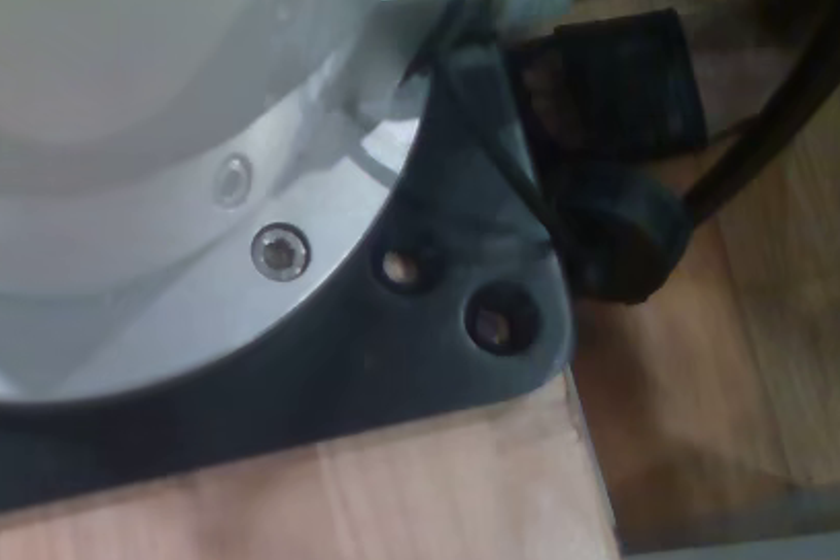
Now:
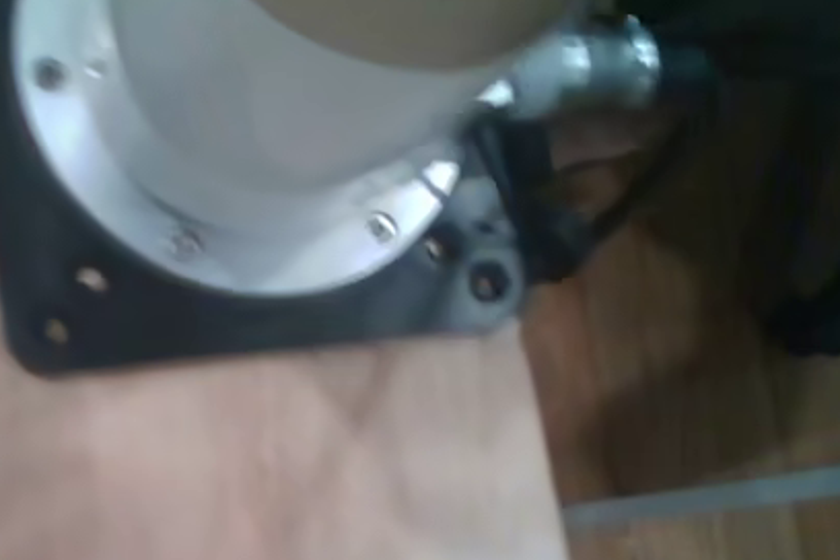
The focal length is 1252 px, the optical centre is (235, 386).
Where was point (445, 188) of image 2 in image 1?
[398, 166]
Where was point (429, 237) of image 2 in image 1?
[384, 254]
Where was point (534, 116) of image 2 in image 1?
[546, 9]
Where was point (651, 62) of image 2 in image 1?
out of view
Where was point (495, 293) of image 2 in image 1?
[514, 339]
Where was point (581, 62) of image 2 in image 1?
out of view
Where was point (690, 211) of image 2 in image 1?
out of view
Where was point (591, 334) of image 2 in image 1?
[740, 305]
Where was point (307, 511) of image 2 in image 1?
out of view
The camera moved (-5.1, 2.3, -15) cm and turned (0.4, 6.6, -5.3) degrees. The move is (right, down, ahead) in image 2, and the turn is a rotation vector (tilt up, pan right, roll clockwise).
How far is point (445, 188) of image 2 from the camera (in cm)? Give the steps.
Match in image 1: (398, 166)
Lens distortion: small
With the camera's turn undone = (398, 166) rotated by (-0.4, -6.6, 5.3) degrees = (272, 186)
Disparity in x = 272 - 445 = -173 px
Pixels from centre = 272 - 235 = 37 px
Depth = (focal length · move right - pixels from centre · move ahead) / disparity = (1252 · (-5.1) - 37 · (-15)) / (-173) = (-6385.2 - (-555)) / (-173) = -5830.2 / (-173) = 33.7 cm
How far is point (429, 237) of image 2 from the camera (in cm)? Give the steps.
Match in image 1: (384, 254)
Lens distortion: small
With the camera's turn undone = (384, 254) rotated by (-0.4, -6.6, 5.3) degrees = (250, 271)
Disparity in x = 250 - 429 = -179 px
Pixels from centre = 250 - 235 = 15 px
Depth = (focal length · move right - pixels from centre · move ahead) / disparity = (1252 · (-5.1) - 15 · (-15)) / (-179) = (-6385.2 - (-225)) / (-179) = -6160.2 / (-179) = 34.4 cm
